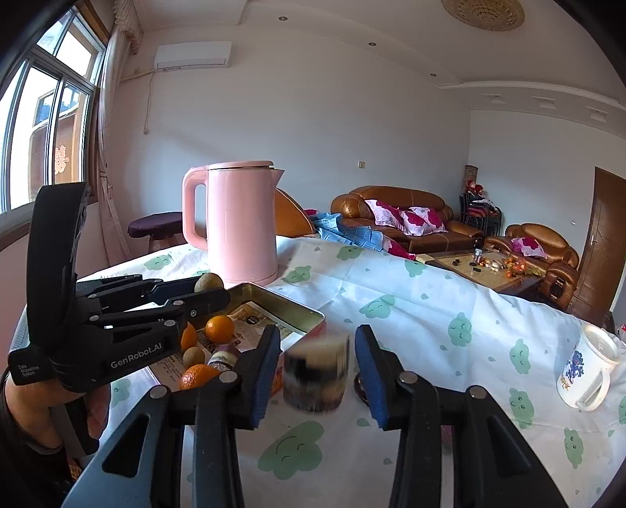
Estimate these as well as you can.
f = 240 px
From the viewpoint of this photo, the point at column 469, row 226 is 3.0m away.
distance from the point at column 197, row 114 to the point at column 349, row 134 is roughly 1.8m
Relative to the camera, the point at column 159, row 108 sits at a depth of 1.6m.
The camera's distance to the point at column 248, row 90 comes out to 1.9m.
